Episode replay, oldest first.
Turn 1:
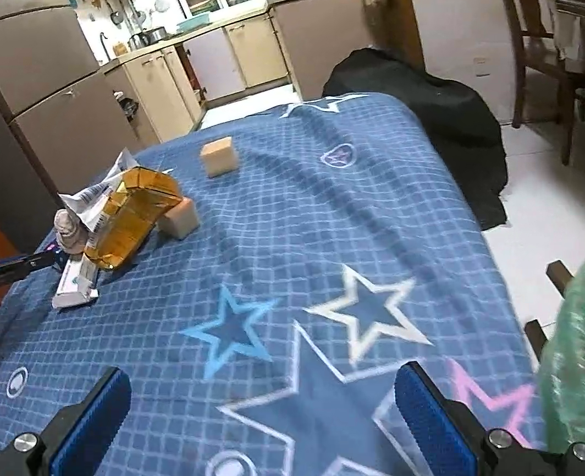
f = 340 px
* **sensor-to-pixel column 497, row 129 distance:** 1.132 meters
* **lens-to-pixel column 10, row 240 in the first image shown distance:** 0.882 meters
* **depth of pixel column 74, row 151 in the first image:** 0.946 meters
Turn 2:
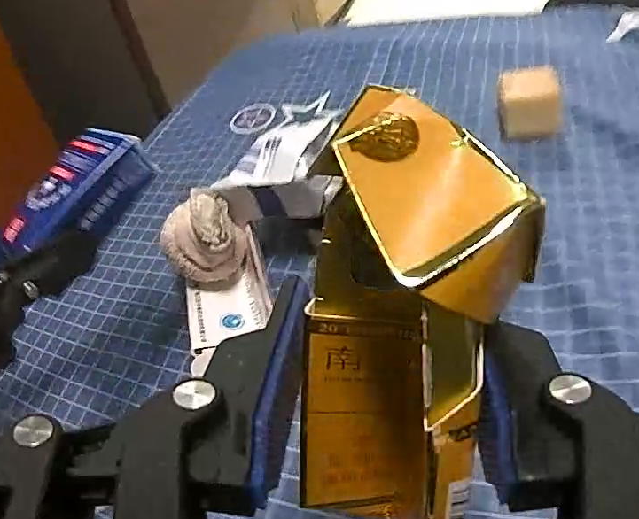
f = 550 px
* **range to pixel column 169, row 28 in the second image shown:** 0.945 meters
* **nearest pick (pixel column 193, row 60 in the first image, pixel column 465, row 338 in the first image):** pixel column 465, row 338 in the first image
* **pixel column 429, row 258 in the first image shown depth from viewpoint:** 0.214 meters
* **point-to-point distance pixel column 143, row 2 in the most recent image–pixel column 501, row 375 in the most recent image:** 0.981 meters
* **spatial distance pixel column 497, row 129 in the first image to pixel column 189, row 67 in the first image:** 2.749 meters
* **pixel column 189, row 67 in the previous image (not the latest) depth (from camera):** 2.858 meters
